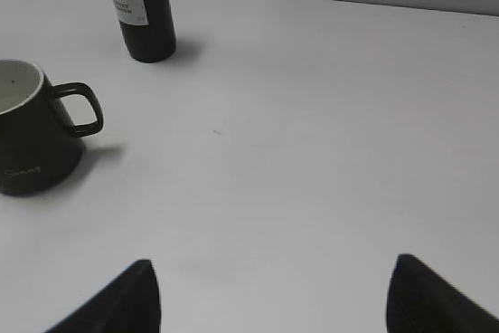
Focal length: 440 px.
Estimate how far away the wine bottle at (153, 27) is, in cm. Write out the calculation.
Actual span ≈ 5.8 cm
Opposite edges: (122, 34), (173, 24)
Span in pixels = √((173 − 122)² + (34 − 24)²) = 52 px
Distance from the camera = focal length × actual span / span in pixels = 440 × 5.8 / 52 = 49.1 cm
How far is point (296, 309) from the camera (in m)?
0.333
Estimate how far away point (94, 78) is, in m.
0.503
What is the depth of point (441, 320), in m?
0.090
